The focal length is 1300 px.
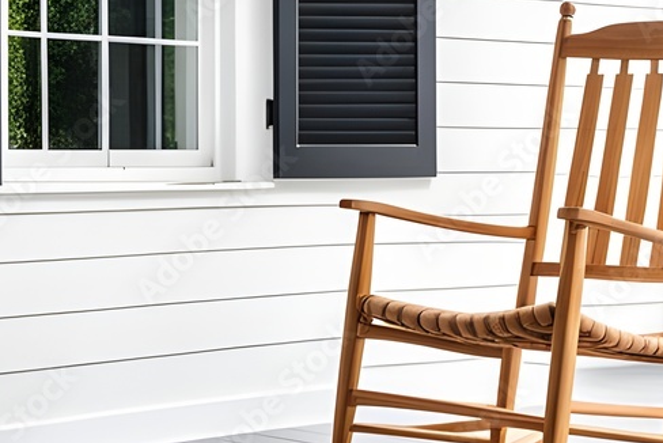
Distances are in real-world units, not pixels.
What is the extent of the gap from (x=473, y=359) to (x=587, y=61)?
1.24 m

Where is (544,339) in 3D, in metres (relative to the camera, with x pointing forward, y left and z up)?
(2.71, -0.44, -0.24)

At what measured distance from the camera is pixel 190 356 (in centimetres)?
388

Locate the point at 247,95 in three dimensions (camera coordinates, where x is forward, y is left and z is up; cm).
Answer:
(403, 26, 39)

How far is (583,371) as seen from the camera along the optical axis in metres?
5.09

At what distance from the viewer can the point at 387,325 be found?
3.03m

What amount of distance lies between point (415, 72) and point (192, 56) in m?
0.74

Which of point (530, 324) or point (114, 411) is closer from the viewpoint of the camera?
point (530, 324)

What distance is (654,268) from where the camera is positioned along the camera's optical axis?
123 inches

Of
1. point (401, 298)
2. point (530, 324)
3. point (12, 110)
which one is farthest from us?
point (401, 298)

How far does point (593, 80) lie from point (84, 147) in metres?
1.46

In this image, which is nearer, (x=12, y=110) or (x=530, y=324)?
(x=530, y=324)

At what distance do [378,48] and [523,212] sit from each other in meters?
0.91

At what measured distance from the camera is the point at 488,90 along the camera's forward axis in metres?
4.58

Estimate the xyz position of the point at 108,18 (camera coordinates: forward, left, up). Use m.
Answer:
(3.84, 0.66, 0.60)

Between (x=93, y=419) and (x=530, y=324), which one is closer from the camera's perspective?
(x=530, y=324)

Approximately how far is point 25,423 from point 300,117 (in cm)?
125

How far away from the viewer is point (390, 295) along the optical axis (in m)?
4.28

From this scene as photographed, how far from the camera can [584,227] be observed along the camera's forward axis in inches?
105

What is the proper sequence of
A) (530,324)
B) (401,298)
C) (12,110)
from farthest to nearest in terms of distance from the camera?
(401,298)
(12,110)
(530,324)

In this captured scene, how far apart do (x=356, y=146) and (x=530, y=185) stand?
0.88m

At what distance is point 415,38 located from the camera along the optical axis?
13.9ft

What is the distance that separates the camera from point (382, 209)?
9.86ft
